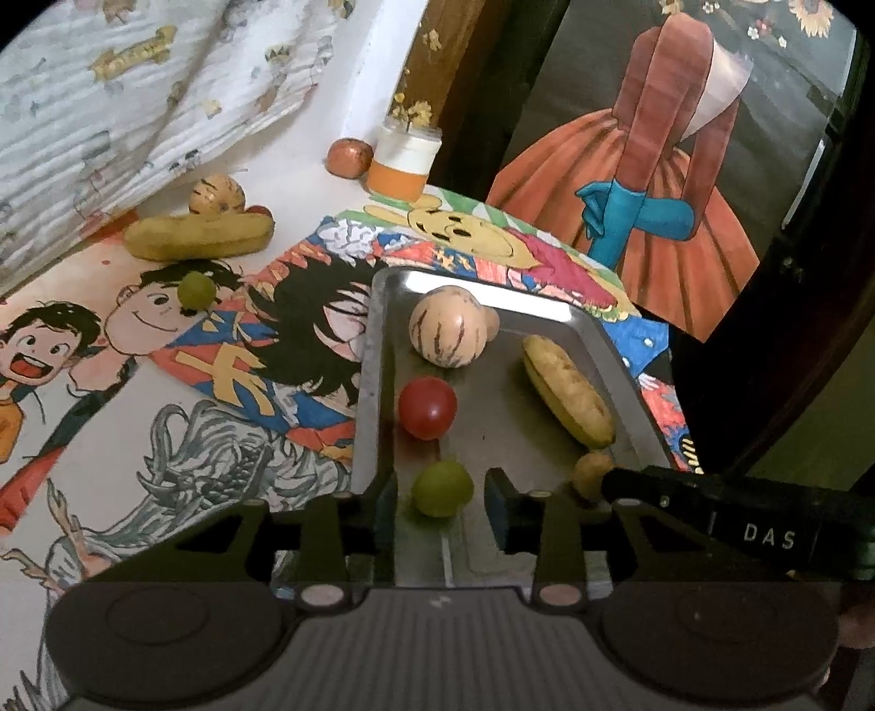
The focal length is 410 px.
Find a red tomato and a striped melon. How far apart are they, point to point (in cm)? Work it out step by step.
Red tomato: at (427, 408), depth: about 19.7 cm
Striped melon: at (449, 327), depth: about 23.5 cm
Difference in the image plane: about 4.6 cm
Depth difference = 23.5 - 19.7 = 3.8 cm
Distance = sqrt(difference in the image plane^2 + depth difference^2) = sqrt(4.6^2 + 3.8^2) = 6.0 cm
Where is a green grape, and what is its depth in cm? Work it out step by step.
Pixel: (442, 488)
Opposite edges: (422, 471), (461, 509)
Size in pixels = sqrt((461 - 422)^2 + (509 - 471)^2) = 54 px
Actual size: about 2.3 cm
Distance from the camera = focal length * actual size / size in pixels = 410 * 2.3 / 54 = 17.5 cm
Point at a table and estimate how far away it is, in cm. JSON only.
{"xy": [164, 383], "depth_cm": 16.7}
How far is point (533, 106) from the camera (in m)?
0.620
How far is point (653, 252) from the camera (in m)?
0.717
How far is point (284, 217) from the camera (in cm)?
35.8
